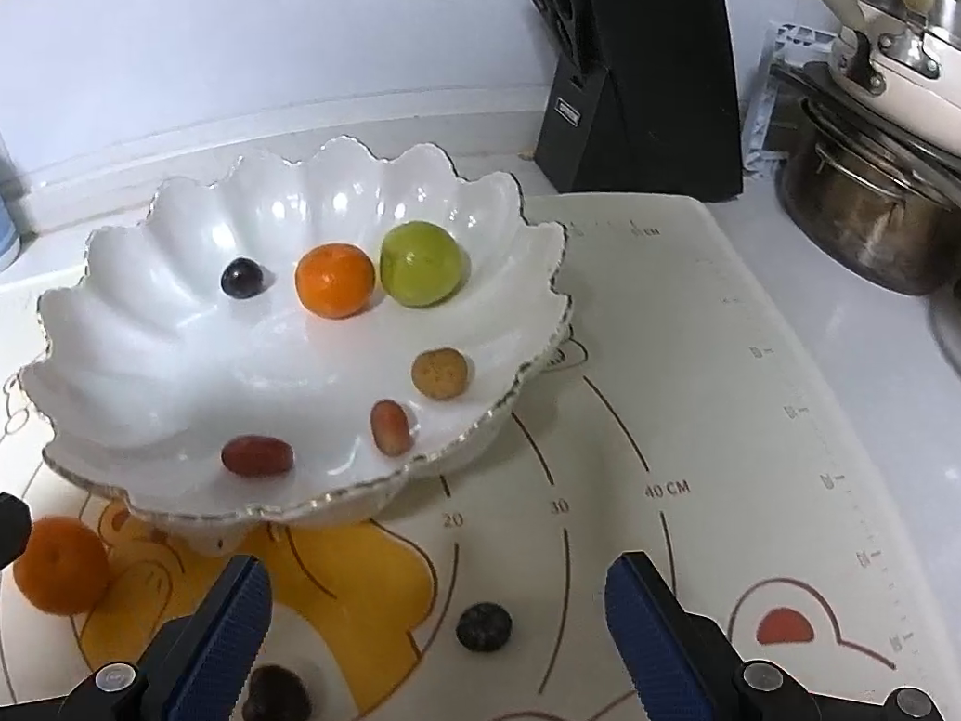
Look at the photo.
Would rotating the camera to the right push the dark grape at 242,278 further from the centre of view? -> Yes
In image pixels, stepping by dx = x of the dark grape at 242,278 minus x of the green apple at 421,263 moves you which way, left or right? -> Left
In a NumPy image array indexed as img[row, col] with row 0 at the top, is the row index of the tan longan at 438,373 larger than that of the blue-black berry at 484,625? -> No
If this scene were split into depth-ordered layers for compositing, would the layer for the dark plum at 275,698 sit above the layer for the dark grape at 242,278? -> Yes
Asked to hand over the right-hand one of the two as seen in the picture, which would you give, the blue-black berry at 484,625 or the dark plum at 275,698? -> The blue-black berry
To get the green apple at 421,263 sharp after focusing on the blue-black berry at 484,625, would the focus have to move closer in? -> No
